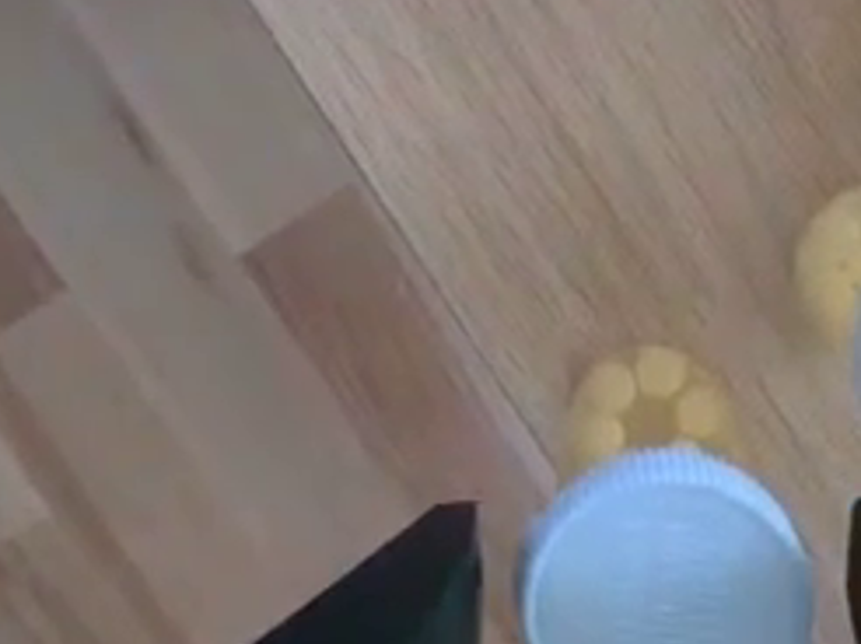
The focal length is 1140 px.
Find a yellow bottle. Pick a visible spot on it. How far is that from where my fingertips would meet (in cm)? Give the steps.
Where the fingertips would meet: pixel (687, 547), depth: about 10.9 cm
Yellow bottle: pixel (663, 596), depth: about 10.0 cm
Forward = object depth - fingertip depth = 10.0 - 10.9 = -0.9 cm
Right of the fingertips: about -0.3 cm
Down from the fingertips: about 0.3 cm
Straight-line distance = sqrt(forward^2 + right^2 + down^2) = sqrt((-0.9)^2 + (-0.3)^2 + 0.3^2) = 1.0 cm
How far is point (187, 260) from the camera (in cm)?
30.2
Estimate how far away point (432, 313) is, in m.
0.303
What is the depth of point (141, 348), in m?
0.308
